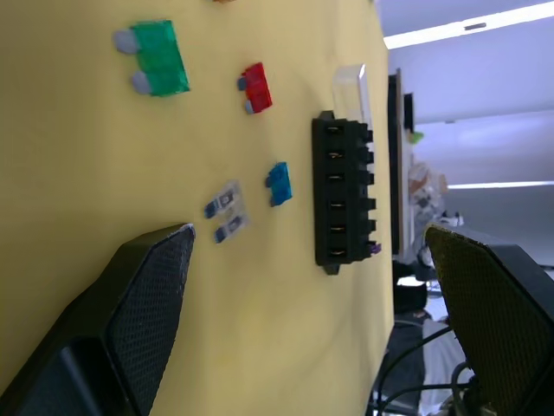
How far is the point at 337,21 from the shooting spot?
0.28 m

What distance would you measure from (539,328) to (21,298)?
9.3 centimetres

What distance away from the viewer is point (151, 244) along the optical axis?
74 millimetres

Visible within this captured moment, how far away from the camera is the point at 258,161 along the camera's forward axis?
0.497 ft

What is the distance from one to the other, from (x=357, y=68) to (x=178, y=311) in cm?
25.1

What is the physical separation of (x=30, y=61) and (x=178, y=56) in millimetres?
38

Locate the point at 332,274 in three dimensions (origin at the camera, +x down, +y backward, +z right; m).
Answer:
(0.048, -0.248, 0.040)

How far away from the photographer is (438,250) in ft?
0.31

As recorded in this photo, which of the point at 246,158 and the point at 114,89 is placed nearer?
the point at 114,89

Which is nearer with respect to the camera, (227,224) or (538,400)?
(538,400)

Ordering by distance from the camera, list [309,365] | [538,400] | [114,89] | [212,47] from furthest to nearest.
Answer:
[309,365]
[212,47]
[114,89]
[538,400]

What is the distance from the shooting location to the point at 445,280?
8.9 centimetres

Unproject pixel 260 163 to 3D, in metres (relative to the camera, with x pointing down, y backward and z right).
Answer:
(-0.021, -0.153, -0.008)

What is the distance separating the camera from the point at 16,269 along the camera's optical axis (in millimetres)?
62

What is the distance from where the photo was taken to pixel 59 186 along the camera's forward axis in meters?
0.07

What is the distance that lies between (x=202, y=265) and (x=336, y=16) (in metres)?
0.26

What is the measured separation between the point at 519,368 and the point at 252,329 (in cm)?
9.8

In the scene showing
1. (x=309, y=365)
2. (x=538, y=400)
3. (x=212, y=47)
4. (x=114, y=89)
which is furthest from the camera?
(x=309, y=365)

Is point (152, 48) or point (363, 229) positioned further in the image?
point (363, 229)

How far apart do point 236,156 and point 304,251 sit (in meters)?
0.09

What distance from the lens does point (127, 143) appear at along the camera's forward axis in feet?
0.28

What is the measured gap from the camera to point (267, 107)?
0.15 meters

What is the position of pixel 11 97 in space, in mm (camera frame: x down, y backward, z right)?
(-21, -62, -49)
